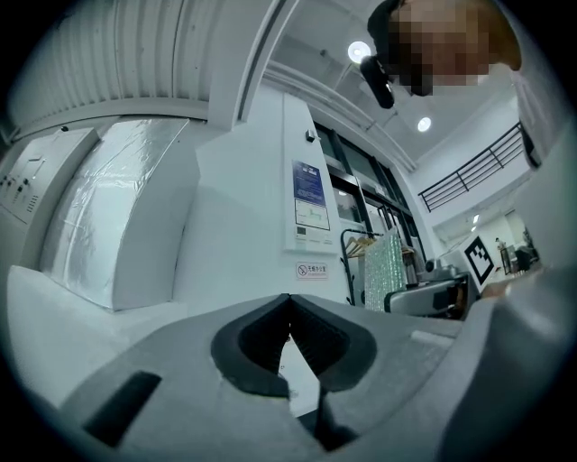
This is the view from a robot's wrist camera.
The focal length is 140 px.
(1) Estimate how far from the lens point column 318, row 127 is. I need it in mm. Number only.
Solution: 2970
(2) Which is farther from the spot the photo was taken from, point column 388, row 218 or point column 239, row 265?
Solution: point column 388, row 218
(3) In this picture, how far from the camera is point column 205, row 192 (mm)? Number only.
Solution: 756
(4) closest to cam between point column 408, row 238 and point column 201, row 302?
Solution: point column 201, row 302
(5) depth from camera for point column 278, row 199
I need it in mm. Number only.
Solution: 994
